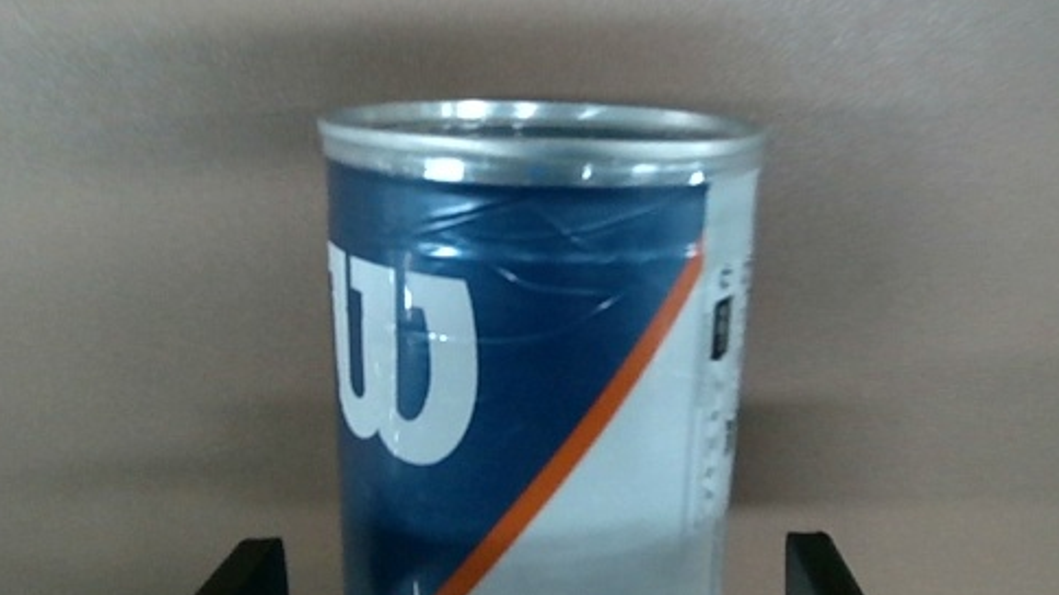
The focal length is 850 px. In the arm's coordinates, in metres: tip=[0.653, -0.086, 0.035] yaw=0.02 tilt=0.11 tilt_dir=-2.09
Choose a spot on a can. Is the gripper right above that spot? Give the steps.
Can: pixel (532, 370)
Going straight down, the gripper lands at: (537, 549)
Offset right in the image: about 0.004 m
Offset up in the image: about 0.050 m
Image right, in the arm's axes = (cos(yaw), sin(yaw)) = (cos(0.02), sin(0.02)) = (1.000, 0.020)
Image up, in the arm's axes = (-sin(yaw), cos(yaw)) = (-0.020, 1.000)
Move = offset right * image right + offset up * image up = 0.004 * (1.000, 0.020) + 0.050 * (-0.020, 1.000) = (0.003, 0.050) m
Goal = tip + move = (0.653, -0.086) + (0.003, 0.050) = (0.656, -0.036) m
Length of the move = sqrt(0.003^2 + 0.050^2) = 0.050 m
Lined up (within 0.02 m)? 0.050 >= 0.02, so no
